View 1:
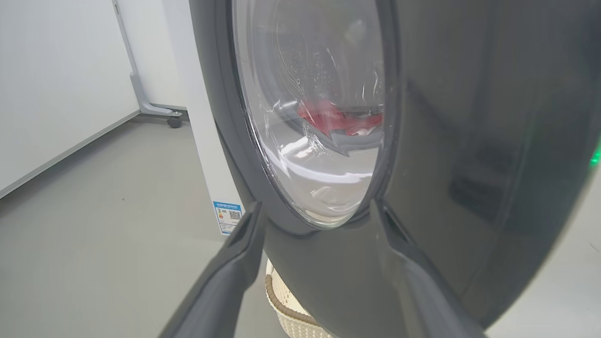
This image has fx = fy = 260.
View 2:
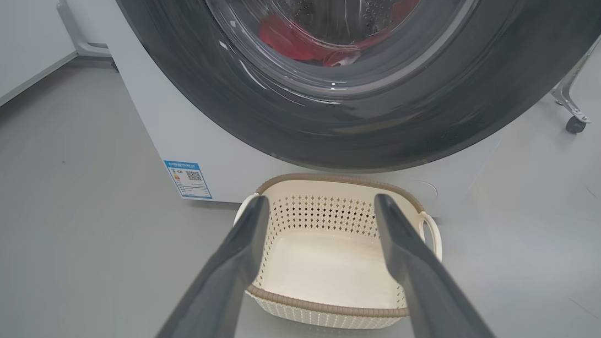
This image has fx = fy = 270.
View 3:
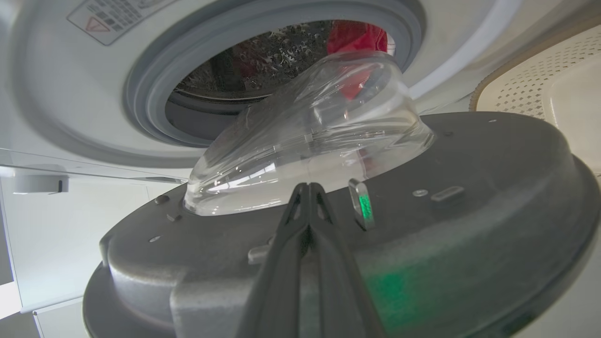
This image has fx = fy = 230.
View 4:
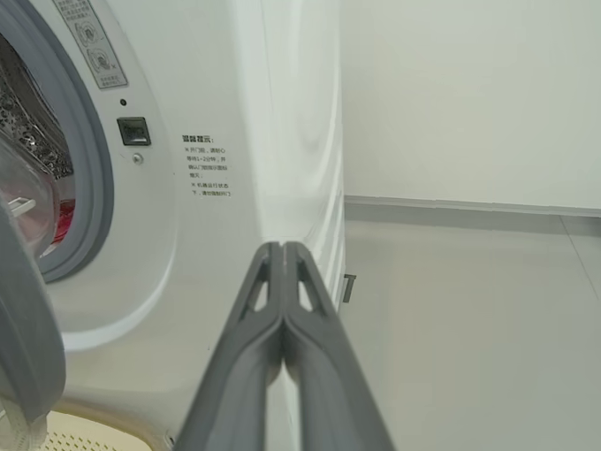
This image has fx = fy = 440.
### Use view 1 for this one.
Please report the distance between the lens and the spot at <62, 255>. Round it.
Maybe 62 cm.

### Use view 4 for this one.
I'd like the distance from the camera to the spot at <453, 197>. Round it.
Depth: 91 cm.

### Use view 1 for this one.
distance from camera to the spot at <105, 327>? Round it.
49 cm, roughly.

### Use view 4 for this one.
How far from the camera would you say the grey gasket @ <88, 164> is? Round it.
That's 33 cm.

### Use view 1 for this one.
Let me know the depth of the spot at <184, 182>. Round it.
About 87 cm from the camera.

